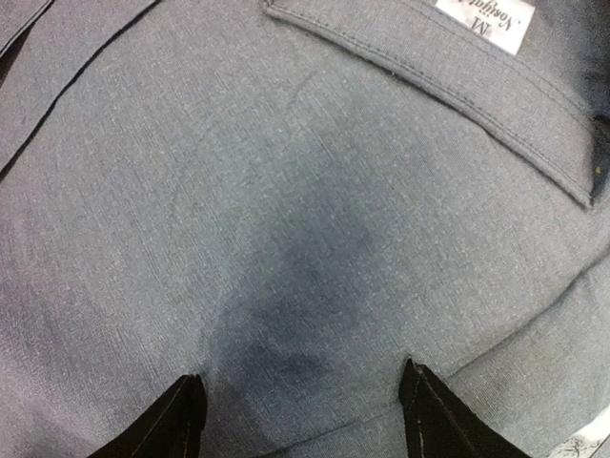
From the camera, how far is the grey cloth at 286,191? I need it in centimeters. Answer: Roughly 9.9 cm.
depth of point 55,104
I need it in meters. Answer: Roughly 0.110 m from the viewpoint.
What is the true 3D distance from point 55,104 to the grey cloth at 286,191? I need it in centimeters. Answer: Approximately 11.2 cm.
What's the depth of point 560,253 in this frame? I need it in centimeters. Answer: Estimated at 8.9 cm.
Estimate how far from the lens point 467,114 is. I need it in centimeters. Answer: 9.2 cm or so.
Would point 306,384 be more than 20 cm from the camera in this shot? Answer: No
